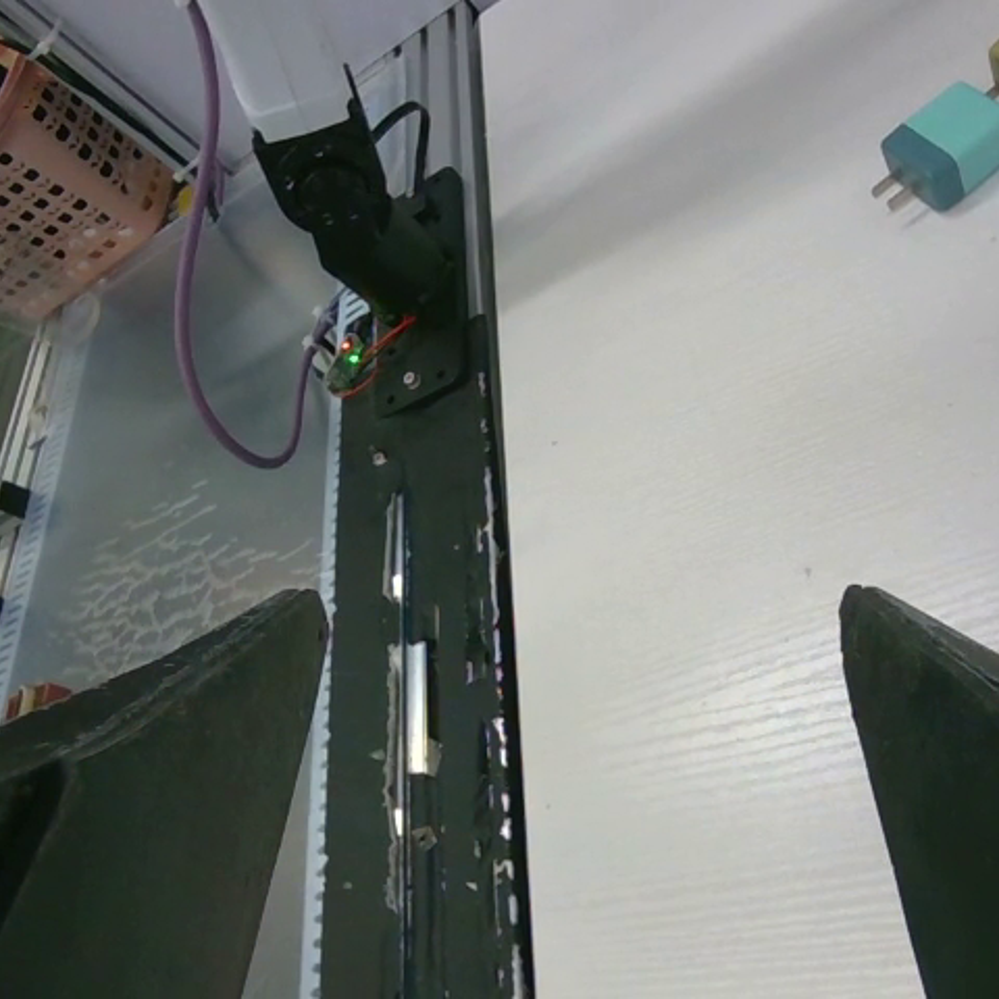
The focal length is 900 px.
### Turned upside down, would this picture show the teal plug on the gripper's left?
yes

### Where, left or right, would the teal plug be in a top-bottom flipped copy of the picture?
right

